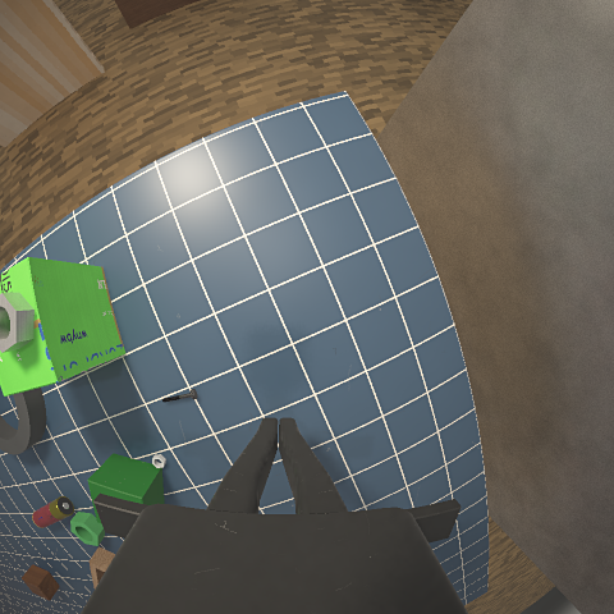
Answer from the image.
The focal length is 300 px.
How far off are the gripper fingertips from the battery?
Answer: 0.256 meters
Is the gripper pointing at the bolt tightly enough, meaning within 0.04 meters?
Answer: no
Sideways distance, fingertips to the block @ (x=127, y=481)?
Answer: 0.108 meters left
